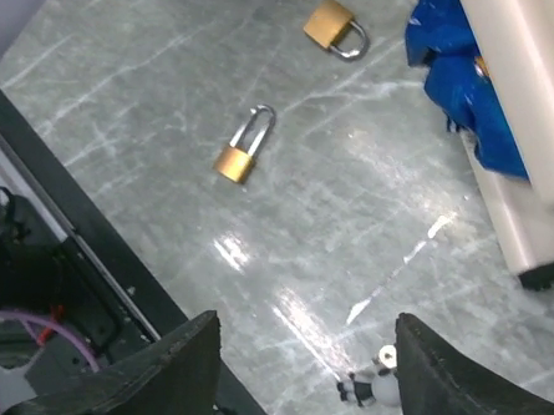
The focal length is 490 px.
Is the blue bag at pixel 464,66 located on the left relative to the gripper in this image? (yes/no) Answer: No.
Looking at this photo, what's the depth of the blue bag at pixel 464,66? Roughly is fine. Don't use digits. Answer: Twenty-seven centimetres.
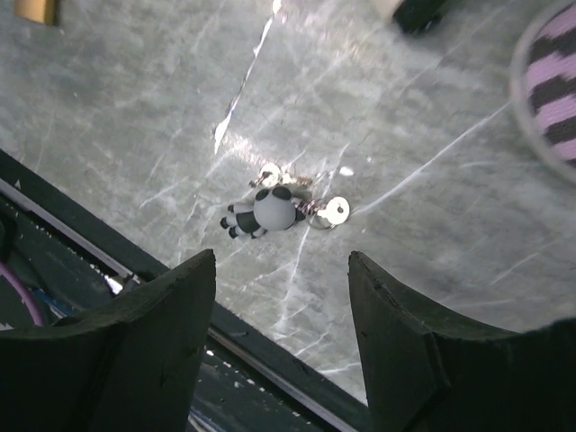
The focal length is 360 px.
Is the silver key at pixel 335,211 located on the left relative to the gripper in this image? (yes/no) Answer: No.
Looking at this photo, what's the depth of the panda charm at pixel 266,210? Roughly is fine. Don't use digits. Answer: Twenty-two centimetres.
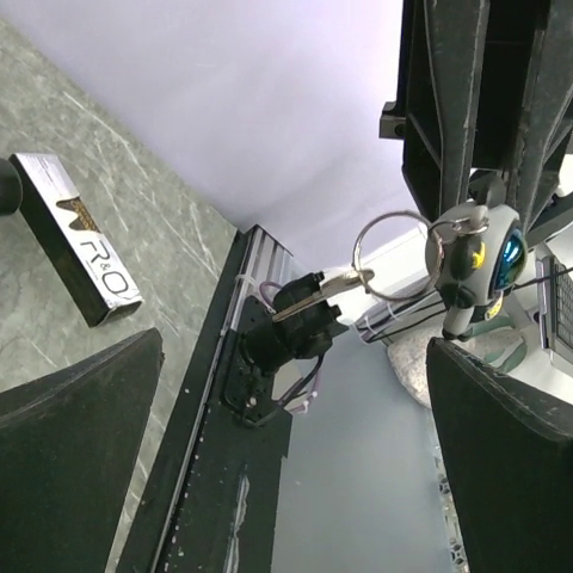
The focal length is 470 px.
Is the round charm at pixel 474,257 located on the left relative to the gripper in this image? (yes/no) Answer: No.
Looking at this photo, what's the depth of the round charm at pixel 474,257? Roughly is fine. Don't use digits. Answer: Ten centimetres.
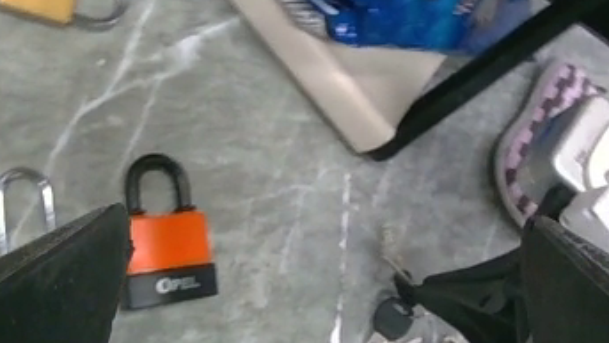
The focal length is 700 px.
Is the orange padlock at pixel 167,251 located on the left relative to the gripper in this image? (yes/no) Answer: Yes.
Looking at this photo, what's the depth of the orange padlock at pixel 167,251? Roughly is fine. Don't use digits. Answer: Thirty-two centimetres.
